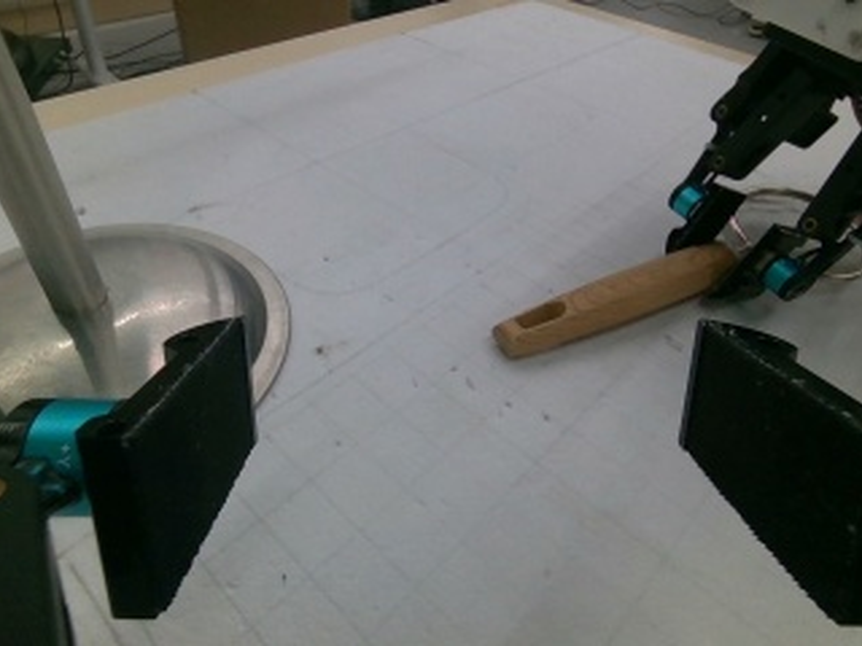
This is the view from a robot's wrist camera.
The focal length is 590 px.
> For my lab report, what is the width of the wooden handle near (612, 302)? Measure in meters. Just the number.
0.019
